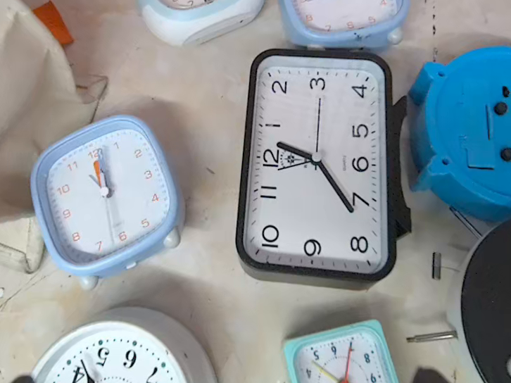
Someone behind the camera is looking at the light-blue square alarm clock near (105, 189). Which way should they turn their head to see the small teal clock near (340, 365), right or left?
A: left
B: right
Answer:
B
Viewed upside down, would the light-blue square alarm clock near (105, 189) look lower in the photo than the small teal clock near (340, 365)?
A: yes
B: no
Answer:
A
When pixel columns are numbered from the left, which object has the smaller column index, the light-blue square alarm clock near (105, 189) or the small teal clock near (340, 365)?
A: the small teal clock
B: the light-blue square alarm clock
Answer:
B
